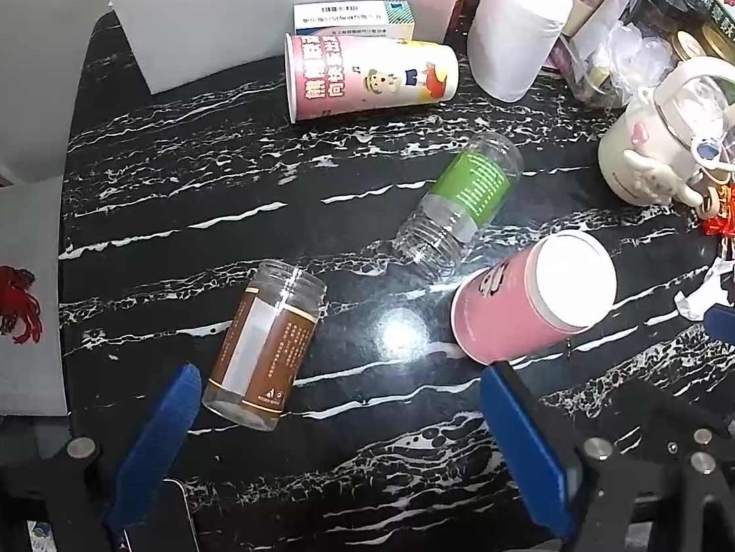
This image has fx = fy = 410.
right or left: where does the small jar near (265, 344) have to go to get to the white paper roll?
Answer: Right
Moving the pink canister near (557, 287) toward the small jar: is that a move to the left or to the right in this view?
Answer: Left
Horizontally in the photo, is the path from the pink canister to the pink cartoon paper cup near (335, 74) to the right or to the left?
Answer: Left
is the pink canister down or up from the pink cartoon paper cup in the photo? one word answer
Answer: Down
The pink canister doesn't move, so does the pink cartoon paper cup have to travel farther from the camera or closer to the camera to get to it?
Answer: Closer
